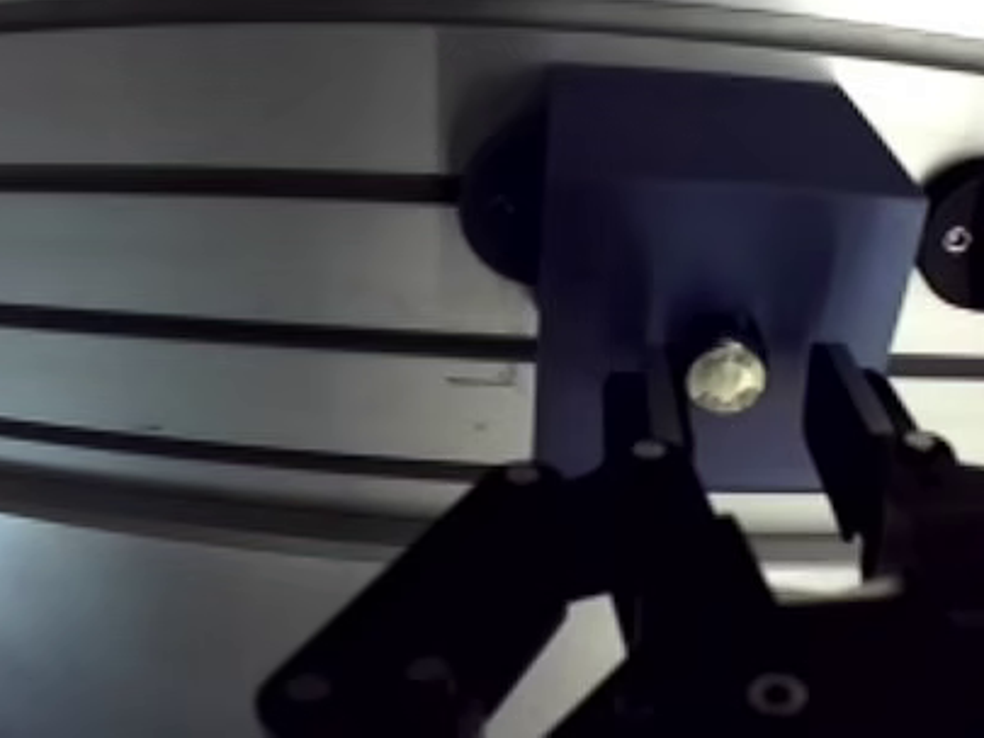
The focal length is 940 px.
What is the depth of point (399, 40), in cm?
22.6
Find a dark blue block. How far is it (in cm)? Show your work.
Location: (730, 200)
Opposite edges: (540, 272), (901, 292)
Span in the image = √((901 − 540)² + (292 − 272)²) = 362 px
True span ≈ 7.3 cm
Distance from the camera = focal length × true span ÷ span in the image = 940 × 7.3 ÷ 362 = 19.0 cm
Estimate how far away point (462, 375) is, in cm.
27.9
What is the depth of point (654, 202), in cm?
17.3
